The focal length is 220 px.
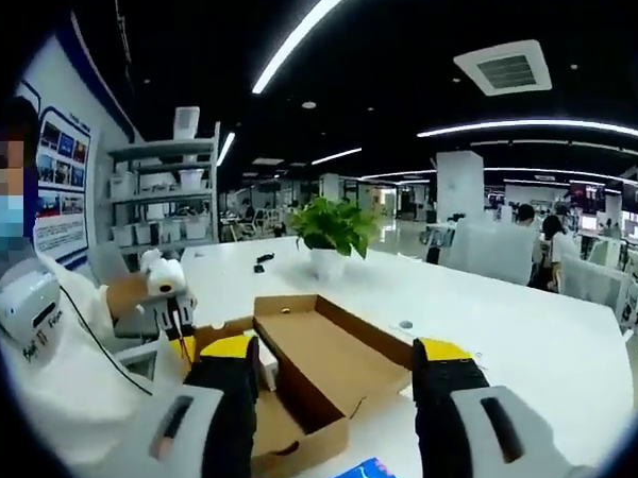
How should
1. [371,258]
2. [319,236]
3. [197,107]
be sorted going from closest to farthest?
[319,236] < [371,258] < [197,107]

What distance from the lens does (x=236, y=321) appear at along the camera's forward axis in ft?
1.329

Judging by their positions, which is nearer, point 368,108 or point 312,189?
point 368,108

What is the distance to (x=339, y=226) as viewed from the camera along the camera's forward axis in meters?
0.846

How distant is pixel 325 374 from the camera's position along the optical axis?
26.7cm

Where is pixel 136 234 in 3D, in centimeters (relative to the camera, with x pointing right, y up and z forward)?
(-212.7, 5.5, 196.6)

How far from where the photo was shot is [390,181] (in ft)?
16.942

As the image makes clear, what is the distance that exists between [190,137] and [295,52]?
4.889ft

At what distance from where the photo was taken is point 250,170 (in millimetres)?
5507

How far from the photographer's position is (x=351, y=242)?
2.809ft

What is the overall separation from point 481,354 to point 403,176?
211.70 inches

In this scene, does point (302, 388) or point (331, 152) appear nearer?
point (302, 388)

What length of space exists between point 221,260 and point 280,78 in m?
2.451

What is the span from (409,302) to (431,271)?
0.381m

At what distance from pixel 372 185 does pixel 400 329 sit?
16.637ft

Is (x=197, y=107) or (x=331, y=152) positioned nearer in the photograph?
(x=197, y=107)

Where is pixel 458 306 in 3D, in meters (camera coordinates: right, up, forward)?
(0.443, -0.216, 0.590)

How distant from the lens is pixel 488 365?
0.992 ft

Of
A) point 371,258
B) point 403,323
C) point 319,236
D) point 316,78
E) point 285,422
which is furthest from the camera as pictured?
point 316,78

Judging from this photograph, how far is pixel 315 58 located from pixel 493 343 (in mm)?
2785

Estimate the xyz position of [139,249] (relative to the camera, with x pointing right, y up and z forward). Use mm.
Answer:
(-1996, -112, 1899)

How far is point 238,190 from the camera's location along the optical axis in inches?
218.71

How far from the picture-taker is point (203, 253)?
141.0cm
